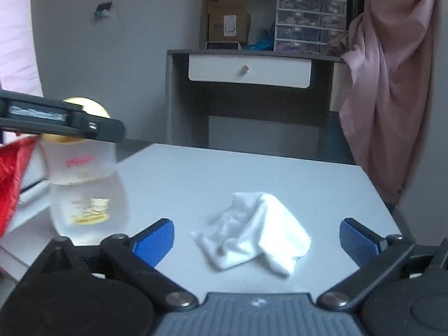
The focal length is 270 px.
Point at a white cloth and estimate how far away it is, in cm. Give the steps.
Location: (257, 225)
Edge pixels: (222, 269), (288, 210)
Size in the image = √((288 − 222)² + (269 − 210)²) = 89 px
True size ≈ 7.6 cm
Distance = focal length × true size ÷ size in the image = 270 × 7.6 ÷ 89 = 23.1 cm
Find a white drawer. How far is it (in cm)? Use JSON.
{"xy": [222, 69], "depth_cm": 120.0}
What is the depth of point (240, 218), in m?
0.245
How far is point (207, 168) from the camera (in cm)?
44.4
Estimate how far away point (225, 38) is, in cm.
150.9
